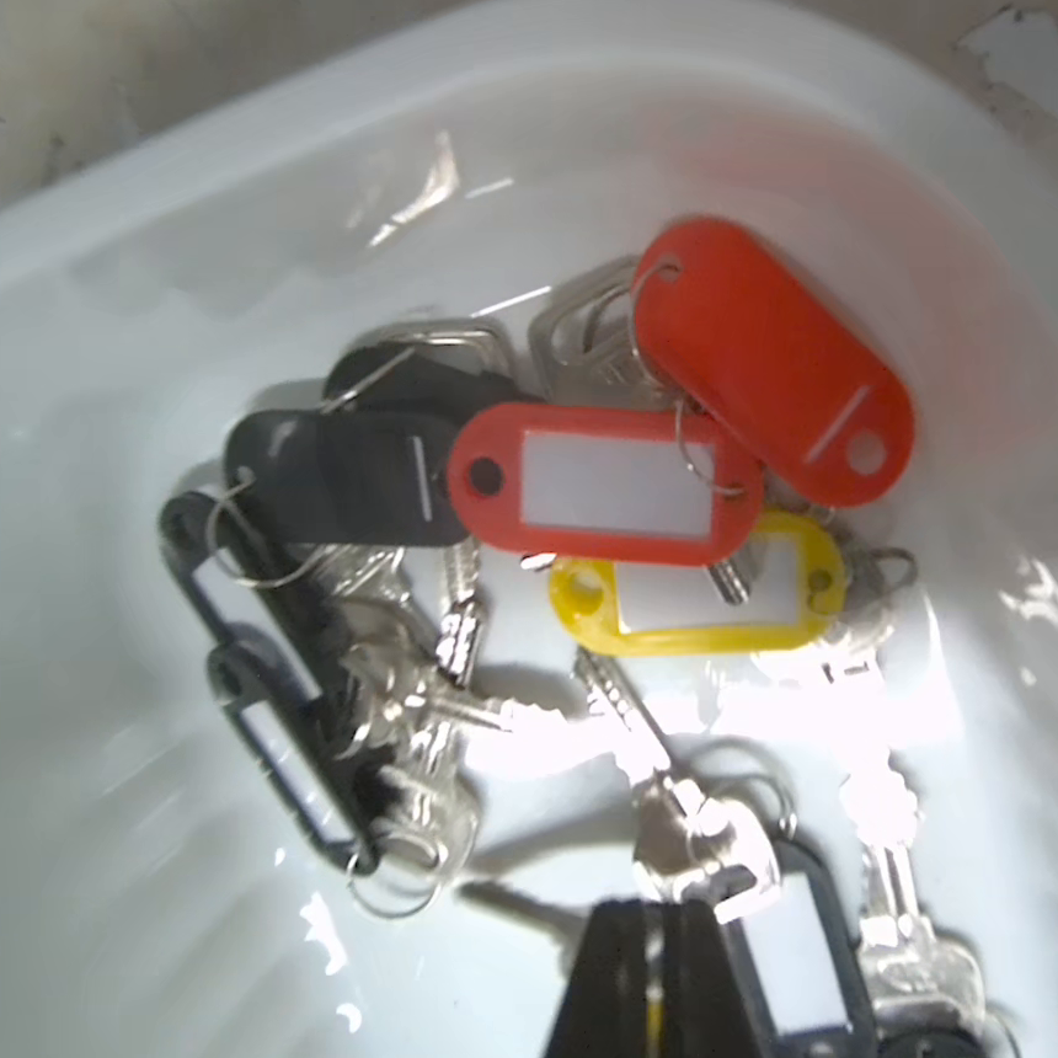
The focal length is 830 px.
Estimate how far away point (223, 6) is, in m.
0.13
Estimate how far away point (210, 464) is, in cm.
14.6
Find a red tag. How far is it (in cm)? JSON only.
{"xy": [735, 326], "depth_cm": 12.0}
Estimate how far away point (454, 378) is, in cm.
13.3
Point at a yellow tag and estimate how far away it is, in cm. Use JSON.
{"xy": [629, 608], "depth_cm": 13.5}
